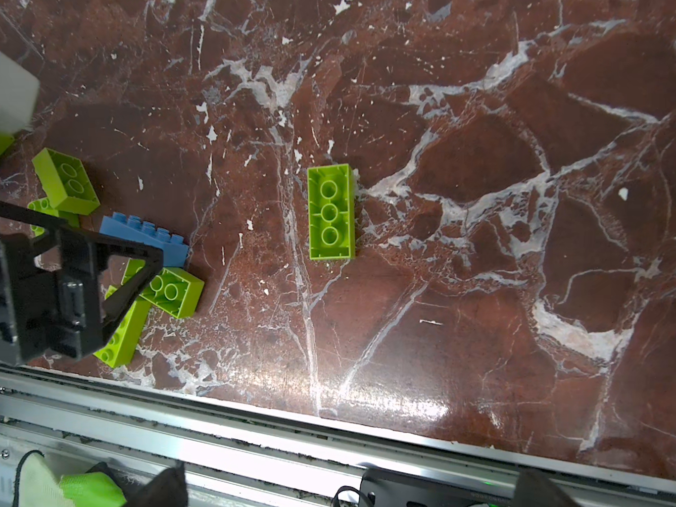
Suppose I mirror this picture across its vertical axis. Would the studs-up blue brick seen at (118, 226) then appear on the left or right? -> right
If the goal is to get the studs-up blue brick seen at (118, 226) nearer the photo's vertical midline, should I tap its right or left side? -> left
